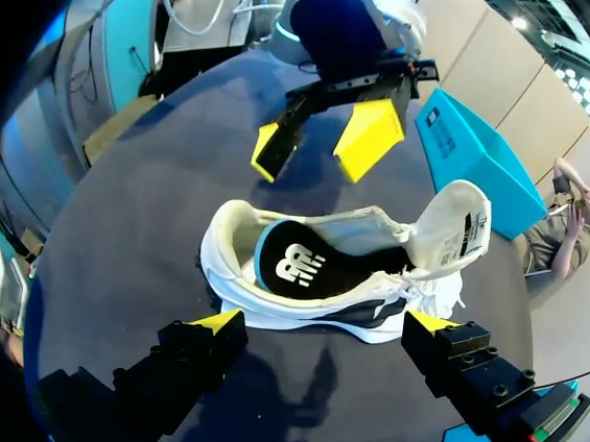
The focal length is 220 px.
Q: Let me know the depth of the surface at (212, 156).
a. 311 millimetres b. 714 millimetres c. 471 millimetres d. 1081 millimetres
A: a
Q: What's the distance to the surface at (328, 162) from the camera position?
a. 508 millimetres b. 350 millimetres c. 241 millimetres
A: b
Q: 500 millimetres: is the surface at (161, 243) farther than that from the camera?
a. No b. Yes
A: a
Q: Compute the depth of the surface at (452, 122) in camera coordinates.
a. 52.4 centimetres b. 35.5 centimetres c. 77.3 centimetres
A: b
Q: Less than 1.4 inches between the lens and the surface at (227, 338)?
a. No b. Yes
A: a
